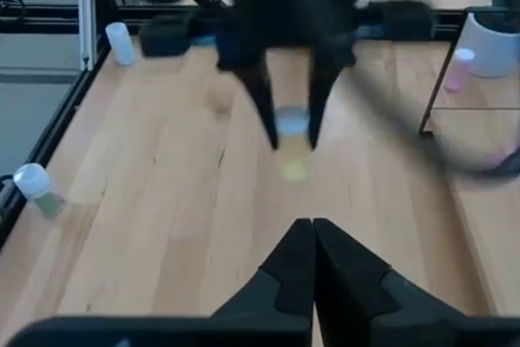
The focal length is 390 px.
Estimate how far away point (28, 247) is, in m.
0.438
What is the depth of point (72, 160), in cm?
52.3
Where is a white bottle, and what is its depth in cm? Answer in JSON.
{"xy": [117, 33], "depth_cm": 61.4}
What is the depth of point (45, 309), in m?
0.392
